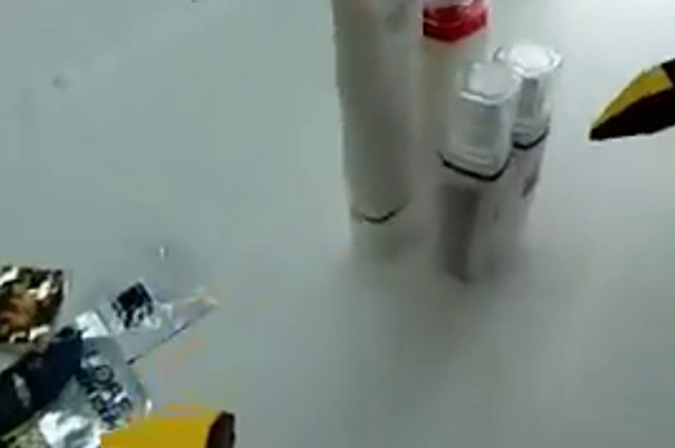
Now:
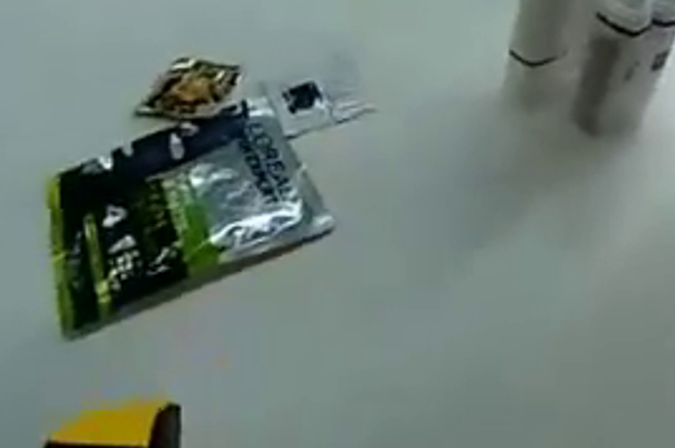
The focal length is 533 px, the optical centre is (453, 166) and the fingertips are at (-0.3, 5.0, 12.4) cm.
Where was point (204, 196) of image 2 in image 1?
out of view
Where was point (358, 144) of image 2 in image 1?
[205, 356]
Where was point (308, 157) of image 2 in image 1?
[152, 387]
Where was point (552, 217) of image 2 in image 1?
[444, 392]
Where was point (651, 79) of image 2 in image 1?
[524, 202]
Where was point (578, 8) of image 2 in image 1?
[417, 144]
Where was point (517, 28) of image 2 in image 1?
[350, 183]
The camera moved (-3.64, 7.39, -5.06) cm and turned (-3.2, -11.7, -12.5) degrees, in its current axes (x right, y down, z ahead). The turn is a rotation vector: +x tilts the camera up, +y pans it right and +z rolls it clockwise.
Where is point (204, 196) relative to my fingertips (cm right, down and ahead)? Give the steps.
Match in image 1: out of view, so can't triangulate
Depth ≈ 27.5 cm
Right of the camera ≈ -14.0 cm
Down from the camera ≈ 1.7 cm
Offset = (right, down, depth) − fingertips = (-14.0, 1.7, 27.5) − (-0.3, 5.0, 12.4) = (-13.7, -3.3, 15.1) cm
Between the fingers? no
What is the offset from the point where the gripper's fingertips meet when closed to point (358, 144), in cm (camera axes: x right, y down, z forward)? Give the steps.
Match in image 1: (205, 356)
Lens distortion: too large to triangulate
Depth ≈ 31.8 cm
Right of the camera = (x − centre x) × depth ÷ focal length = (358 − 453) × 31.8 ÷ 533 = -5.7 cm
Down from the camera = (y − centre y) × depth ÷ focal length = (144 − 166) × 31.8 ÷ 533 = -1.3 cm
Offset = (right, down, depth) − fingertips = (-5.7, -1.3, 31.8) − (-0.3, 5.0, 12.4) = (-5.4, -6.3, 19.4) cm
Between the fingers? no
